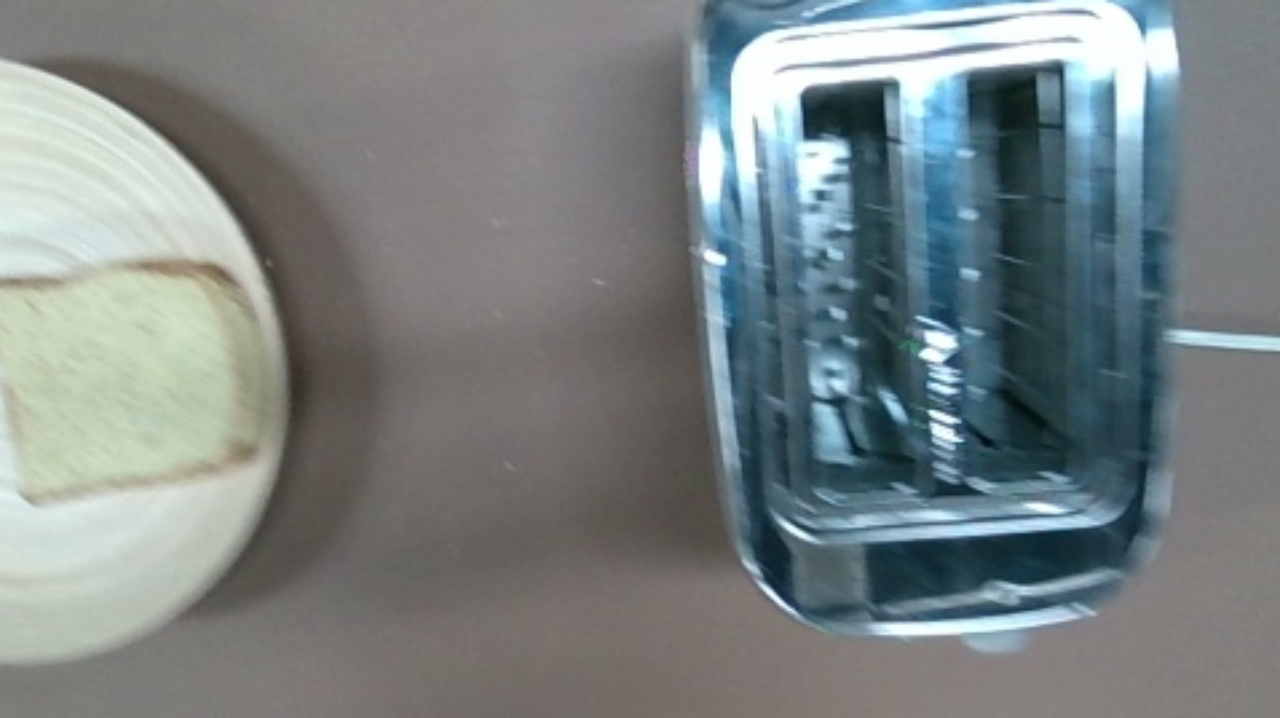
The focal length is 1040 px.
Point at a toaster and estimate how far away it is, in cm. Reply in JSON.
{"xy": [935, 255], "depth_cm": 33.9}
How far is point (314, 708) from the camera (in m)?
0.593
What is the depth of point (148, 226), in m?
0.519
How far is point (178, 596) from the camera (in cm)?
55.0
